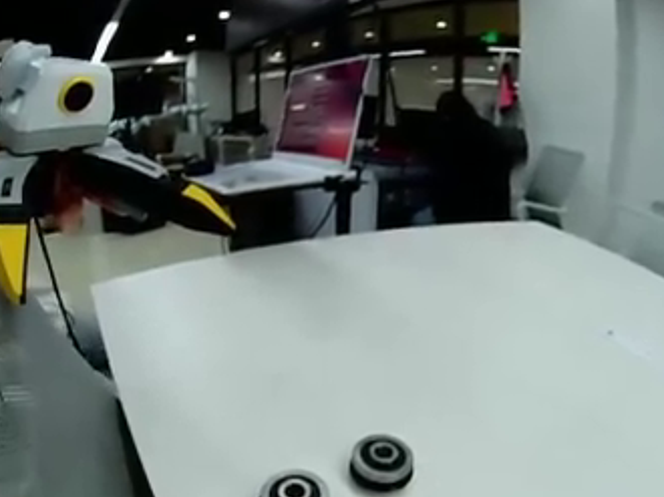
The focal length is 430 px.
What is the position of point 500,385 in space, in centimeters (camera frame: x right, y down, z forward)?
(16.4, 12.3, 37.3)

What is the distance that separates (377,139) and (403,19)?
1.767 metres

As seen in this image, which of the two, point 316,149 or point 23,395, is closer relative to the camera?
point 23,395

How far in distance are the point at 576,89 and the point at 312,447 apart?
2.378 metres

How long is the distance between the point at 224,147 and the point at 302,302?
3482 mm

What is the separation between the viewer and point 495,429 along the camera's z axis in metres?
0.310

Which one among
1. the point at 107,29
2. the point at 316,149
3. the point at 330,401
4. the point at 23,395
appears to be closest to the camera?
the point at 23,395

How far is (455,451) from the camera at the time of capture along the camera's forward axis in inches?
11.18

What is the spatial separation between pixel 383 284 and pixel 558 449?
1.096 ft

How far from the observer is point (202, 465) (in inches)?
9.96

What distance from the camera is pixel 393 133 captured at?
249.3cm

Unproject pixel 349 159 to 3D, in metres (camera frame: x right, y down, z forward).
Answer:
(0.031, -0.159, 0.751)

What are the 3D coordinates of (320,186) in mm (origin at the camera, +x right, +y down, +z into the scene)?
(-18, -113, 760)

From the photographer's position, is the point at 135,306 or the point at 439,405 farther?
the point at 135,306

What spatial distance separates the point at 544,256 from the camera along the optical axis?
2.726ft

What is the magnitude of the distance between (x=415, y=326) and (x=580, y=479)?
254 millimetres

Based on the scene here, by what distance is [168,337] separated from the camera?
16.39 inches

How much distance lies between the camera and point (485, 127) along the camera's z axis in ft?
6.860

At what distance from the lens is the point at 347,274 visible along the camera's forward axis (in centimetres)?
61.1

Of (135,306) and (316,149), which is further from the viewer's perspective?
(316,149)

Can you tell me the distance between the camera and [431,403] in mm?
339

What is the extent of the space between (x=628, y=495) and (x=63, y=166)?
49.8 centimetres

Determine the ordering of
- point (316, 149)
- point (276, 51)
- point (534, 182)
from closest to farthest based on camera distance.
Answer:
point (316, 149), point (534, 182), point (276, 51)
